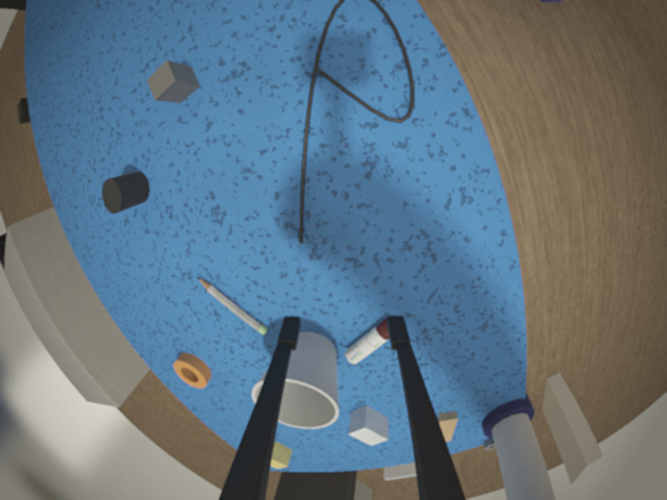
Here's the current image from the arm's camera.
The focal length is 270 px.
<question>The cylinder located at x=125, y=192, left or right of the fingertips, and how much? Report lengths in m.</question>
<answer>left 0.216 m</answer>
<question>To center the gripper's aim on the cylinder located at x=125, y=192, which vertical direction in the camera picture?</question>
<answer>up</answer>
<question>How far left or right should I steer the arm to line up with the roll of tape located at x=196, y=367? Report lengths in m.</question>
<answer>left 0.202 m</answer>
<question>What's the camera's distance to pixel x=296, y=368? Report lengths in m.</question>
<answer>~0.217 m</answer>
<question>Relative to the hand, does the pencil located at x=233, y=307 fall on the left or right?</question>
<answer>left</answer>
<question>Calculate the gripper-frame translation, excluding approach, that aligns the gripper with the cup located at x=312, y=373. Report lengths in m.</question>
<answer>left 0.026 m, then down 0.085 m</answer>
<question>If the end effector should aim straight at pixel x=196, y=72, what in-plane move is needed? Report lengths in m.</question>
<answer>left 0.139 m, then up 0.175 m</answer>
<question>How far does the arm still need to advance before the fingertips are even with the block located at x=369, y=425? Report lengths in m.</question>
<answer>~0.043 m</answer>
